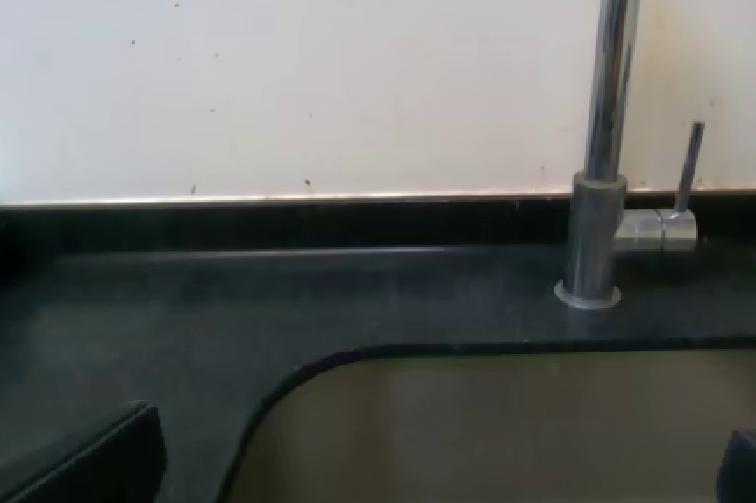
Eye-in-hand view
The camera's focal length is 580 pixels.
> pointing at the steel sink basin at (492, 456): required horizontal and vertical move
A rough figure will do.
Right 3 cm; down 25 cm.
> The faucet: left or right of the hand?
Right.
> find the forward offset of the steel sink basin from the fingertips along the gripper's axis
A rough figure will do.
22 cm.
